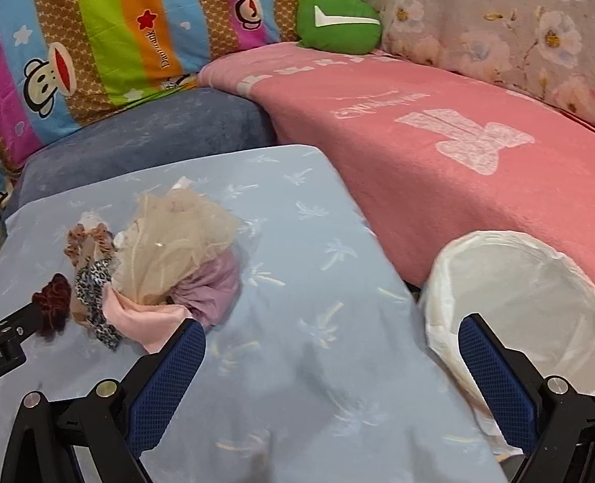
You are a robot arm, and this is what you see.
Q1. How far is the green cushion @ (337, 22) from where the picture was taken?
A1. about 1.009m

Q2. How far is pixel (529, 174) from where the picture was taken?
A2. about 0.394m

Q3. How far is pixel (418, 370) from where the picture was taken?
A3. about 0.240m

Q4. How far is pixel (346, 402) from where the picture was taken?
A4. about 0.228m

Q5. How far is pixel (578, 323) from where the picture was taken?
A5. about 0.267m

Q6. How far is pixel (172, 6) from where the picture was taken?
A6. about 0.729m

